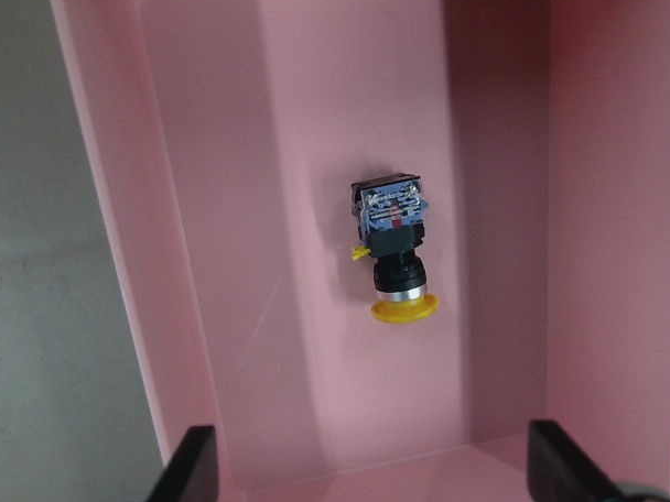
Behind the point at column 139, row 104, at a greater camera distance, sits the point at column 519, row 458, by 10.4 centimetres.
Behind the point at column 117, row 251, at a greater camera distance, sits the point at column 572, row 171, by 10.9 centimetres.
The point at column 284, row 382 sits 31.0 centimetres from the camera.
